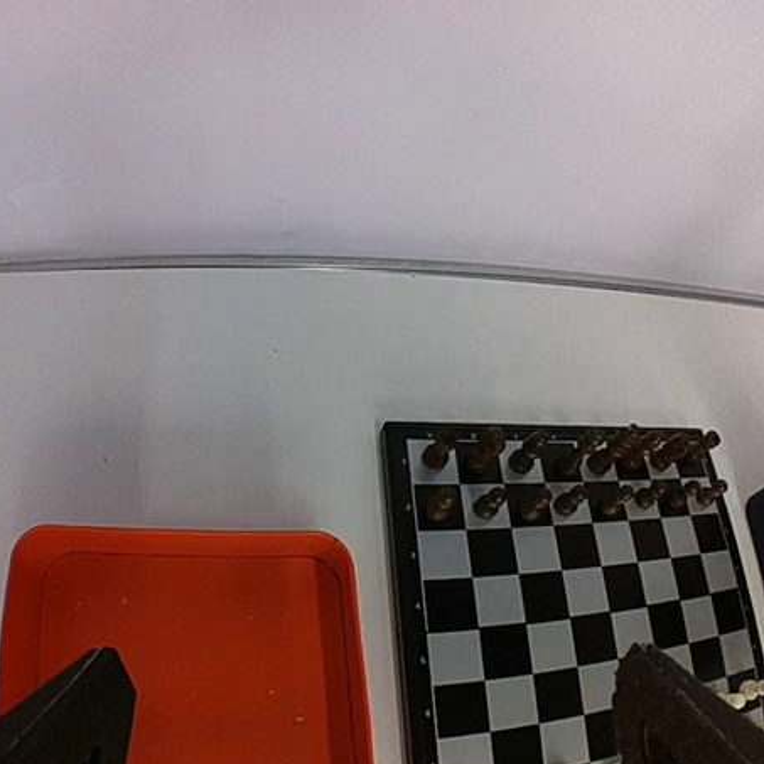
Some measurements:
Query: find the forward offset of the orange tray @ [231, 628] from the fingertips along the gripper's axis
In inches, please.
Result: 6.3in.
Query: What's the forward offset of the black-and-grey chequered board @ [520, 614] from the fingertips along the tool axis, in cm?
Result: 18.0cm.
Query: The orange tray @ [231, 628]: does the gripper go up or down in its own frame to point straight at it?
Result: Down.
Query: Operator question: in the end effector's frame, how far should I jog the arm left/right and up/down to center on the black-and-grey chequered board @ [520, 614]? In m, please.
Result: 0.091m to the right, 0.176m down.
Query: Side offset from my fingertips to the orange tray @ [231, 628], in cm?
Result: 8.1cm to the left.
